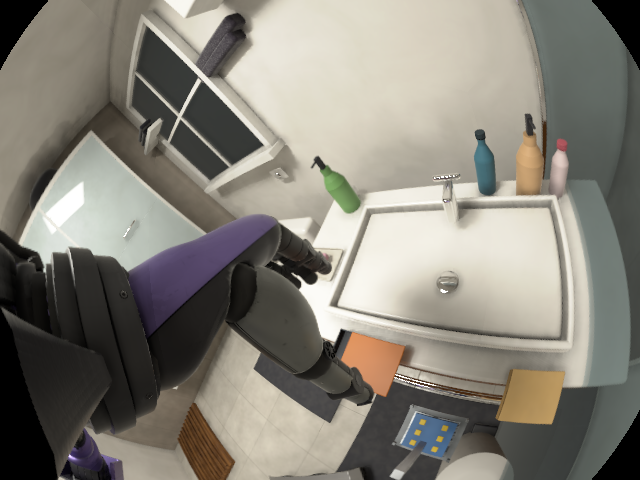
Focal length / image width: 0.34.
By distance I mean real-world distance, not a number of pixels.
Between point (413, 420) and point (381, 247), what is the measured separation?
0.456 meters

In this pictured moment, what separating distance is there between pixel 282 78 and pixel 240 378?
2.266 m

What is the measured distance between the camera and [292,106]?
84.5 cm

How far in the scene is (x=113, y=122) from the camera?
1.211 metres

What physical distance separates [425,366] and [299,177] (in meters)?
1.174

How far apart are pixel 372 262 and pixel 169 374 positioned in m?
0.571

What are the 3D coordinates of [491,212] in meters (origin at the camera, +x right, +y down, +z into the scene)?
(0.448, -0.072, 0.444)

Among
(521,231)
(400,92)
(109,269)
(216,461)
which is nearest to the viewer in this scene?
(109,269)

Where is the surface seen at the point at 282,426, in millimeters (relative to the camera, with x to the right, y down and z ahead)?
(-275, 1367, 1174)

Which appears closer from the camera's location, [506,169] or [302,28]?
[302,28]

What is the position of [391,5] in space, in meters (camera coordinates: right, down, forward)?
(0.209, -0.685, 0.345)

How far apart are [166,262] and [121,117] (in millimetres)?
2533

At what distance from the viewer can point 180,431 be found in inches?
58.68

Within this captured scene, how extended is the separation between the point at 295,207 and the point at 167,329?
158.3 cm

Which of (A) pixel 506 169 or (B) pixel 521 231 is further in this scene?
(A) pixel 506 169

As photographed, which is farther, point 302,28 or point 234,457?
point 234,457

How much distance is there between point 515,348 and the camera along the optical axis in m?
0.256

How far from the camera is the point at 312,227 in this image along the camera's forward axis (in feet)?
3.943

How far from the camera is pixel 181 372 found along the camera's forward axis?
7.4 cm

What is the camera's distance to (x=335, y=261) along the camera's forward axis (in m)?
0.716

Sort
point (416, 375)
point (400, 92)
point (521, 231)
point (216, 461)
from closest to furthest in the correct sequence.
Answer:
point (521, 231)
point (400, 92)
point (416, 375)
point (216, 461)

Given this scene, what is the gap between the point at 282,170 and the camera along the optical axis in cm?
121.7

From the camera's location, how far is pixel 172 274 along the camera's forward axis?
83mm
